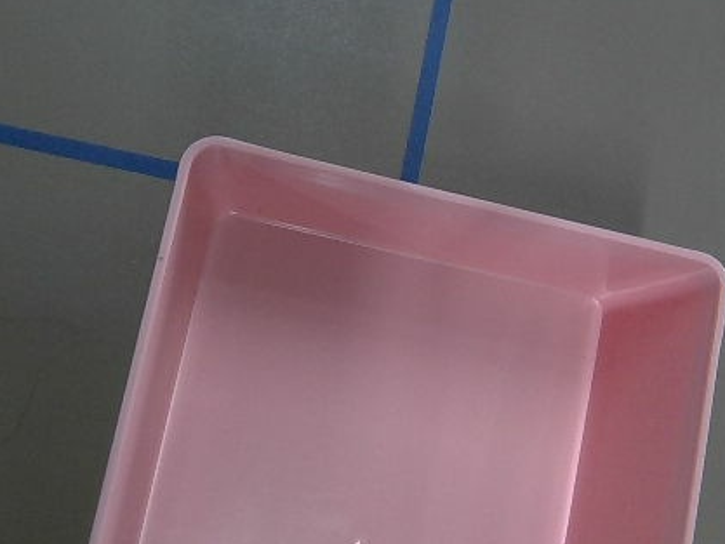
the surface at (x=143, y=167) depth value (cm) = 42.6
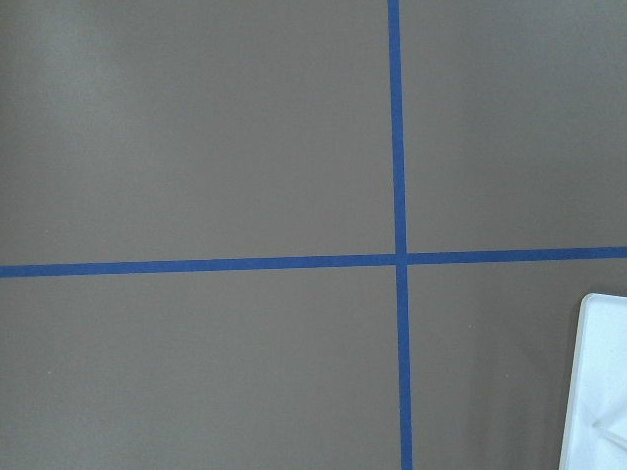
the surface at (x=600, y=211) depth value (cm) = 41.3
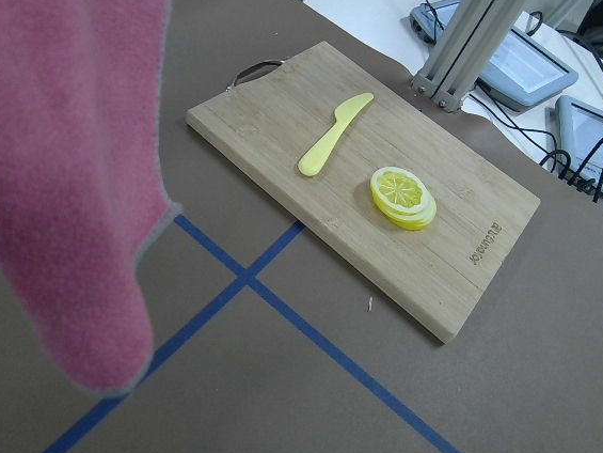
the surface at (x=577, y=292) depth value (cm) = 51.6
